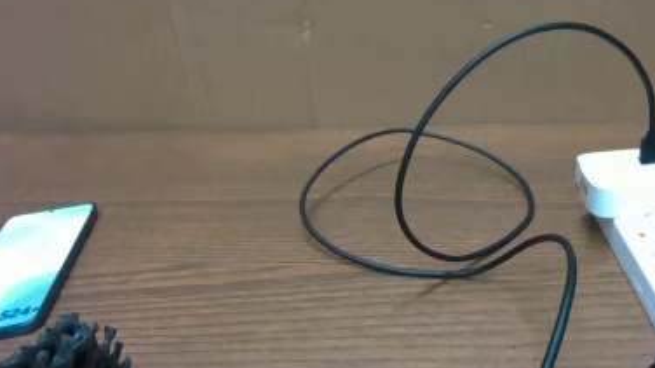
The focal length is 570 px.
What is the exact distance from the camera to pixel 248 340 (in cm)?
36.7

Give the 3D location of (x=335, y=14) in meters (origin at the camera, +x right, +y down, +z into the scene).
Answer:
(0.009, -0.177, 0.587)

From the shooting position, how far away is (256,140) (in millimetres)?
645

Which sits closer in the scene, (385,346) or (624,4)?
(385,346)

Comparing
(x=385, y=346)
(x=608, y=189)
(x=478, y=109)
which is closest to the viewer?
(x=385, y=346)

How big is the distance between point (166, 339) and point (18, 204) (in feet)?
0.940

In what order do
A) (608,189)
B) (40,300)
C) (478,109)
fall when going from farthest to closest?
(478,109), (40,300), (608,189)

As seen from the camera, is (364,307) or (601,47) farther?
(601,47)

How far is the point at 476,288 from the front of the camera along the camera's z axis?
377 mm

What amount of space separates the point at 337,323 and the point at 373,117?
316 mm

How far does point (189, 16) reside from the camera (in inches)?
24.72

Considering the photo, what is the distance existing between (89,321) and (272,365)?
142 mm

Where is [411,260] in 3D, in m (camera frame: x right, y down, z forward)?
(0.063, 0.056, 0.412)

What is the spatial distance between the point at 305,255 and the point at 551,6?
34.3 centimetres

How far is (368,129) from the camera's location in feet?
2.091

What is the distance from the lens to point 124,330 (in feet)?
1.291

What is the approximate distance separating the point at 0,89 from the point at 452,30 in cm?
55.7

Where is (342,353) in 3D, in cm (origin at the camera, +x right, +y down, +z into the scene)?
(1.0, 10.0, 34.5)

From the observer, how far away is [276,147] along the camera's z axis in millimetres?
619

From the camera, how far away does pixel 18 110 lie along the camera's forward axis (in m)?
0.749

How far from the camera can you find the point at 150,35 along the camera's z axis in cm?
65.0

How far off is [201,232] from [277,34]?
0.243 metres

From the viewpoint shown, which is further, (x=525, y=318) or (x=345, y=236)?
(x=345, y=236)
